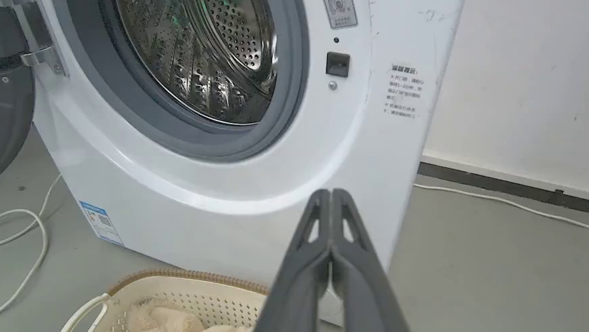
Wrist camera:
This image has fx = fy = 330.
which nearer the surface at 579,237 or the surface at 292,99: surface at 292,99
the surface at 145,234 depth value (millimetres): 638
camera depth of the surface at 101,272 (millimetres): 700
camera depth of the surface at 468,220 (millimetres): 794
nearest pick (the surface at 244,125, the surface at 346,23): surface at 346,23
